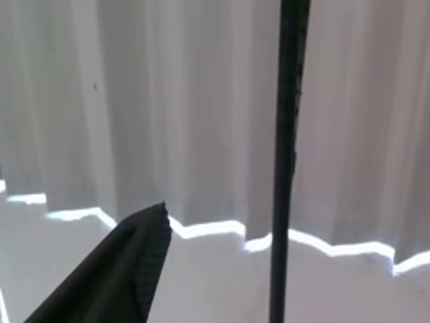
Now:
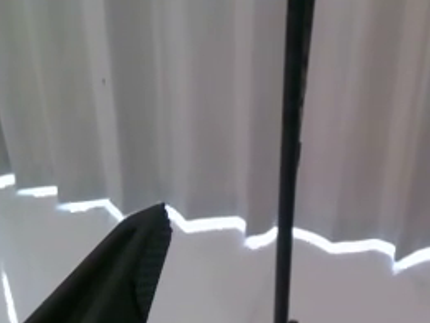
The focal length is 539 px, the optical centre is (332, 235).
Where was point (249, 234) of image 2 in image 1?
[249, 238]
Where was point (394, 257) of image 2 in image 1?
[394, 260]
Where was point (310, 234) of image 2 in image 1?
[310, 237]
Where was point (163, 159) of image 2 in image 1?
[158, 164]
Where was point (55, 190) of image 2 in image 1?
[44, 198]
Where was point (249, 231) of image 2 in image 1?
[249, 235]
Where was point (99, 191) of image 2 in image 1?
[90, 200]
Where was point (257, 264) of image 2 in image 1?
[254, 270]
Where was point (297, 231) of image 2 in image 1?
[296, 235]
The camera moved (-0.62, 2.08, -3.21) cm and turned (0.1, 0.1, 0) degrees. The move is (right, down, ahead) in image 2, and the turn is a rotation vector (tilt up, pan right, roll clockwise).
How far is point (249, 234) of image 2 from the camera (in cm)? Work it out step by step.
In image 1: (249, 238)
Lens distortion: small
With the camera's turn undone = (249, 238) rotated by (-0.1, -0.1, 0) degrees = (248, 239)
Disparity in y = 239 − 234 = 5 px, too small to triangulate
Estimated depth ≈ 149.4 cm
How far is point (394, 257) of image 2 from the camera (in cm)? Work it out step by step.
In image 1: (394, 260)
Lens distortion: small
With the camera's turn undone = (394, 260) rotated by (-0.1, -0.1, 0) degrees = (393, 261)
Disparity in y = 261 − 257 = 4 px, too small to triangulate
Estimated depth ≈ 146.9 cm
